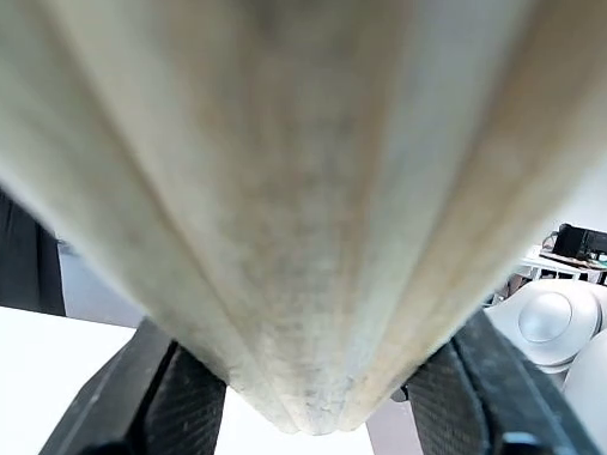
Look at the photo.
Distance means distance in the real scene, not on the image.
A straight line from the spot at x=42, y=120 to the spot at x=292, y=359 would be 5.1cm long.
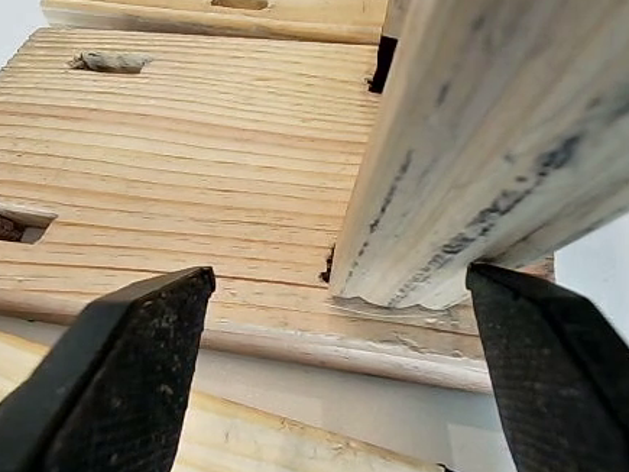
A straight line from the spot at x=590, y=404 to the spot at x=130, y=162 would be 15.8cm long.
